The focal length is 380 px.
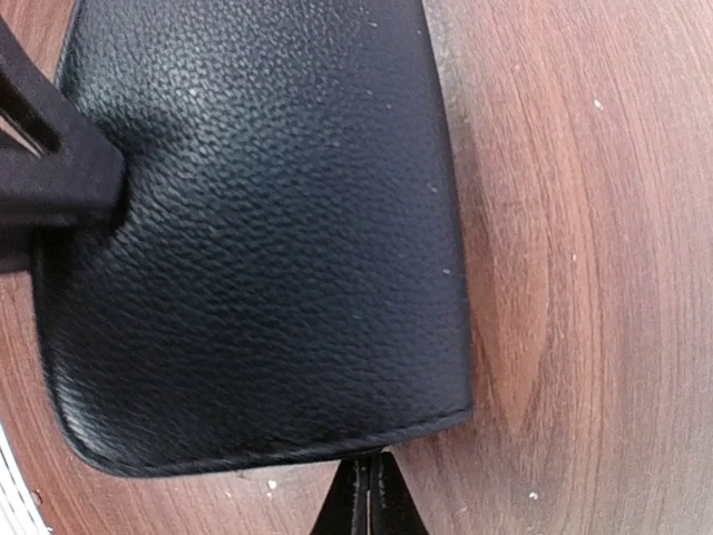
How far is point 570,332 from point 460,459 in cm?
5.2

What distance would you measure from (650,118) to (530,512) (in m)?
0.140

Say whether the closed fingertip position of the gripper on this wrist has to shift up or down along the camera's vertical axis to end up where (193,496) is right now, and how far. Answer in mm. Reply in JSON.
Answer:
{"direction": "down", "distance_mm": 37}

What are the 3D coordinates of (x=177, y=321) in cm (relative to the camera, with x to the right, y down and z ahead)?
(-3.7, 1.1, 7.0)

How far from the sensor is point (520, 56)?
0.322 ft

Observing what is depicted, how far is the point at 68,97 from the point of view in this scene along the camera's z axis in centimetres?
6.5

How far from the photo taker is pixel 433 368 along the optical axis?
0.276 feet

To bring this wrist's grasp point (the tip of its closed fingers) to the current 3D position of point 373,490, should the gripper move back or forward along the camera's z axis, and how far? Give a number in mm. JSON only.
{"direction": "back", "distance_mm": 20}

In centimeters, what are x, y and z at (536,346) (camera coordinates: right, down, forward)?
(5.1, 2.4, 10.2)

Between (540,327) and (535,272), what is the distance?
16mm

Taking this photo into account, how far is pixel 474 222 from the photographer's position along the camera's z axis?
103mm

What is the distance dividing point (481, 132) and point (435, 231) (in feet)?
0.127

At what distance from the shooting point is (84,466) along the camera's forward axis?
129 mm

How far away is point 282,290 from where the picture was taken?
76 millimetres

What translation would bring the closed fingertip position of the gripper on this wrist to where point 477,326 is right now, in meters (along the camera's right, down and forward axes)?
(0.031, -0.037, 0.012)

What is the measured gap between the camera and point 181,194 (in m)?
0.071

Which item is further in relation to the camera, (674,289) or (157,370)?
(674,289)

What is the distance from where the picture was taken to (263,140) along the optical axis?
75 millimetres

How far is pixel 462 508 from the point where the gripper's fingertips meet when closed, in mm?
45

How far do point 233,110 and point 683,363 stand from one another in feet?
0.511

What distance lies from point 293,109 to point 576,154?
0.082m

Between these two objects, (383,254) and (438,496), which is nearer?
(383,254)

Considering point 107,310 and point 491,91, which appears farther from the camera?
point 491,91

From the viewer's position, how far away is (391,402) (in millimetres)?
81

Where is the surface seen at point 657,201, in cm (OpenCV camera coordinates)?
(9.5, -2.1, 9.4)
